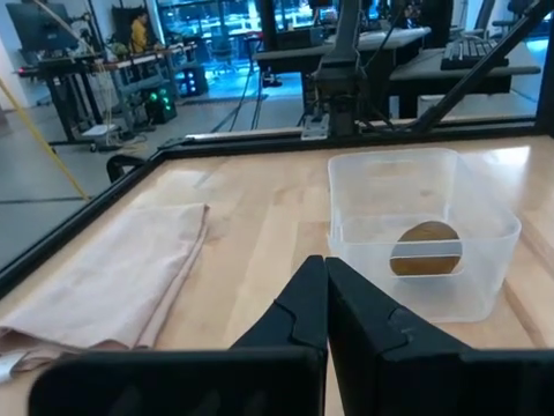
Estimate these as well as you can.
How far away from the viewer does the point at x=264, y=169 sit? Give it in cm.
~65.5 cm.

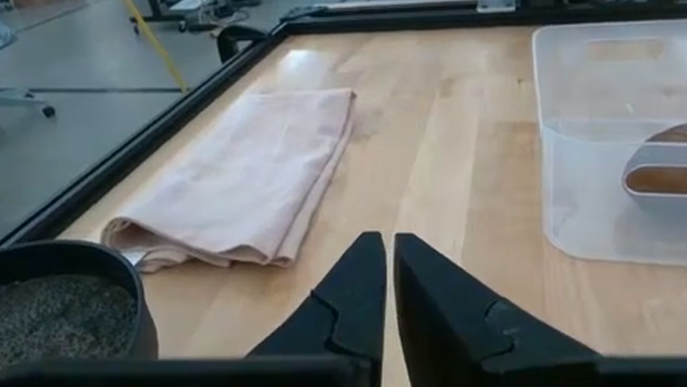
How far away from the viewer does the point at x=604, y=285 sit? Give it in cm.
~27.7 cm.

